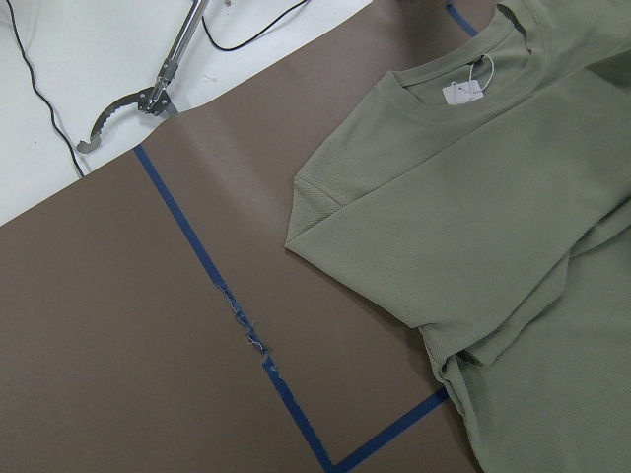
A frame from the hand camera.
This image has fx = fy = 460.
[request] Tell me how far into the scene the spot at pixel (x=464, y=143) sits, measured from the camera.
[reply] 0.483 m
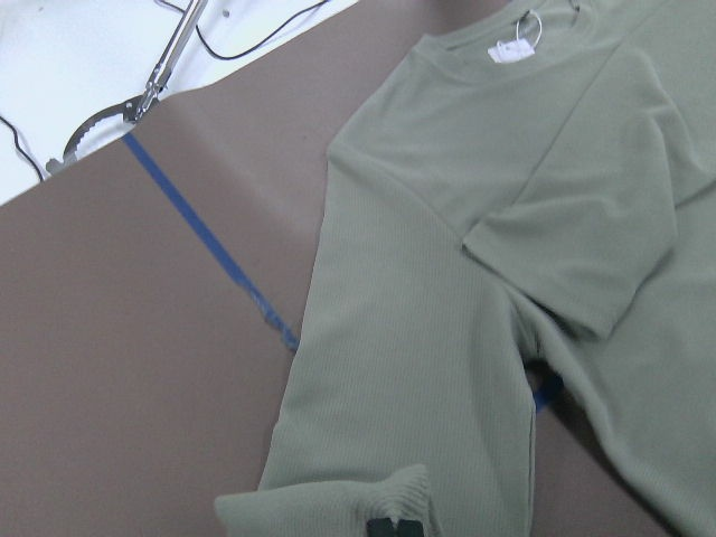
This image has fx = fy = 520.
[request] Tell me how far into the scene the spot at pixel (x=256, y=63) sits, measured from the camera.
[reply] 0.519 m
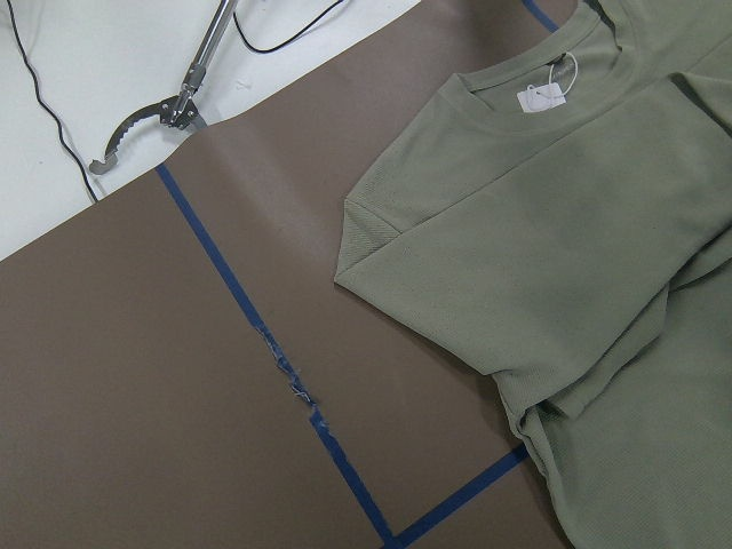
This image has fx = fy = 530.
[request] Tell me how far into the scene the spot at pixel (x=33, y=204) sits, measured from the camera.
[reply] 0.643 m
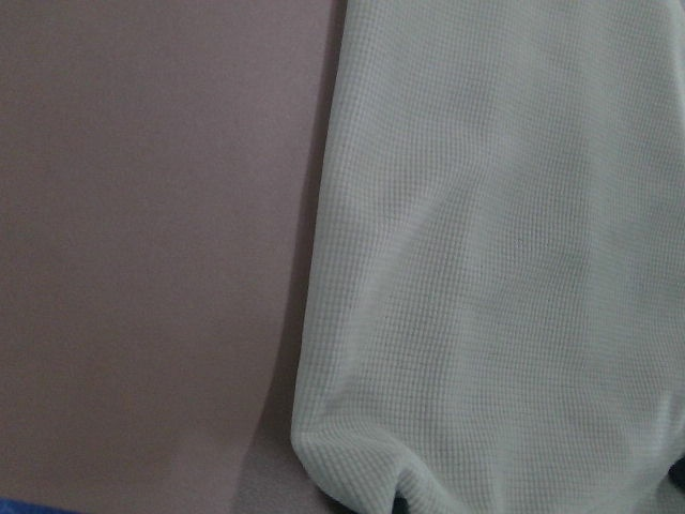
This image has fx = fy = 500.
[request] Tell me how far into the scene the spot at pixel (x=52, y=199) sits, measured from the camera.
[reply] 0.142 m
